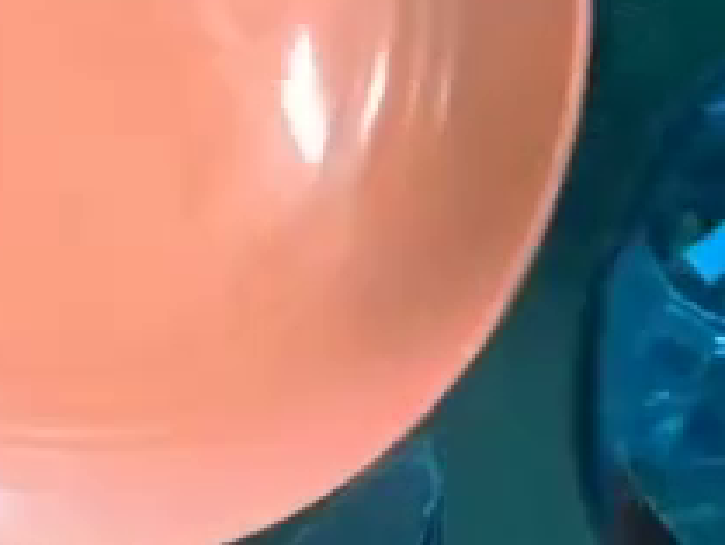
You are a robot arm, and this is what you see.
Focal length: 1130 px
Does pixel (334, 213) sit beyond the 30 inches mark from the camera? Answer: No.
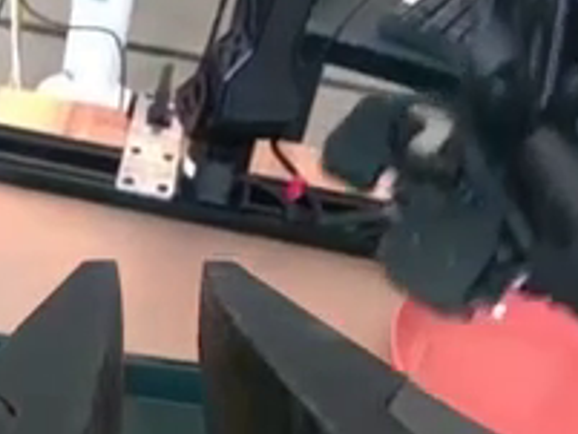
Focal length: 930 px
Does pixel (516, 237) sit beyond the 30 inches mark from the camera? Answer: No.
